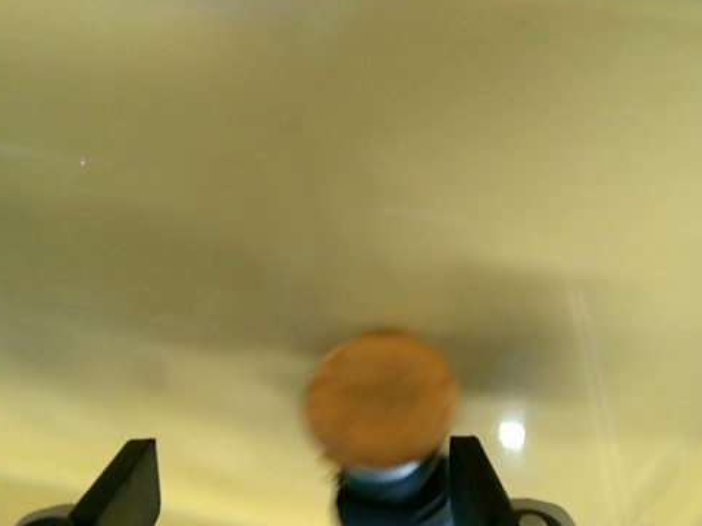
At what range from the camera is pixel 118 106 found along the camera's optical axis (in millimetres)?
127

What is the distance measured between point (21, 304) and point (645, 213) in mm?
176

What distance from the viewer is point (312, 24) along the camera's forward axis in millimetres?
109

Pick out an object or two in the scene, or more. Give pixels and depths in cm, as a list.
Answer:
- black-bodied orange-capped button [382, 404]: 14.1 cm

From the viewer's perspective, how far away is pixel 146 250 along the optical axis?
153mm

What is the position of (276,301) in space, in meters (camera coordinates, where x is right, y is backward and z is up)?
(-0.020, -0.157, -0.011)

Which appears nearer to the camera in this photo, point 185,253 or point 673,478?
point 185,253

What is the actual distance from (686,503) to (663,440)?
0.03 meters

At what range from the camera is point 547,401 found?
6.44 inches

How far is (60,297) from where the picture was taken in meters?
0.17

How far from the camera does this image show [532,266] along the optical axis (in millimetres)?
136

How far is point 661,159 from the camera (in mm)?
115

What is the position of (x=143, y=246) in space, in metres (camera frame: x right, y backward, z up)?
(-0.056, -0.152, 0.005)

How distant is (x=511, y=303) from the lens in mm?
144

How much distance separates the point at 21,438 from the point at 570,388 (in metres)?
0.21

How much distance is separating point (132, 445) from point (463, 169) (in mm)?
106

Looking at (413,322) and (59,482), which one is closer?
(413,322)

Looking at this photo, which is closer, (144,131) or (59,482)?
(144,131)
